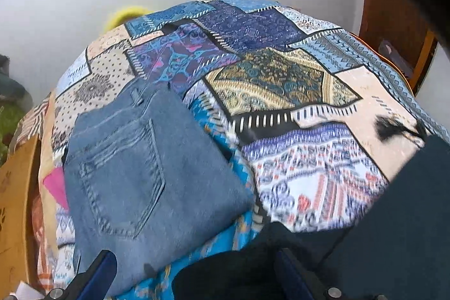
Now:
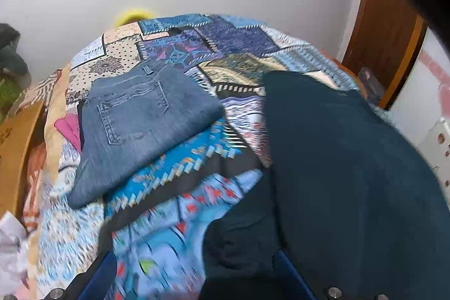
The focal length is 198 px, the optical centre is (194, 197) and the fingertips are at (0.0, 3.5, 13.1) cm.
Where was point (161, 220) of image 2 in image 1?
out of view
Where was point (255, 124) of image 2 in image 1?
[302, 202]
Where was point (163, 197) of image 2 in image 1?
out of view
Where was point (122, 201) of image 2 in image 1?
out of view
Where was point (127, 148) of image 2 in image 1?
[120, 248]
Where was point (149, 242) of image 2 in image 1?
out of view
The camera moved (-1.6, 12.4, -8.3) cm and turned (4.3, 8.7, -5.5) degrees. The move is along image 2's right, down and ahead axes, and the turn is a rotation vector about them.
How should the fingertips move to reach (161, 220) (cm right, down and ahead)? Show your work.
Match in image 1: out of view, so can't triangulate
Depth by eye: about 18.0 cm
Right of the camera = (x - centre x) * depth / focal length = (161 - 194) * 18.0 / 198 = -3.0 cm
Down from the camera = (y - centre y) * depth / focal length = (220 - 197) * 18.0 / 198 = 2.1 cm
Offset = (right, down, depth) - fingertips = (-3.0, 2.1, 18.0) - (0.0, 3.5, 13.1) = (-3.0, -1.4, 4.9) cm
Would the fingertips close on that exact spot? no
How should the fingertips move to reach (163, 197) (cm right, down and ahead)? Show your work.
Match in image 1: out of view, so can't triangulate
Depth by eye: about 19.7 cm
Right of the camera = (x - centre x) * depth / focal length = (163 - 194) * 19.7 / 198 = -3.1 cm
Down from the camera = (y - centre y) * depth / focal length = (197 - 197) * 19.7 / 198 = 0.0 cm
Offset = (right, down, depth) - fingertips = (-3.1, 0.0, 19.7) - (0.0, 3.5, 13.1) = (-3.1, -3.5, 6.6) cm
Would the fingertips close on that exact spot? no
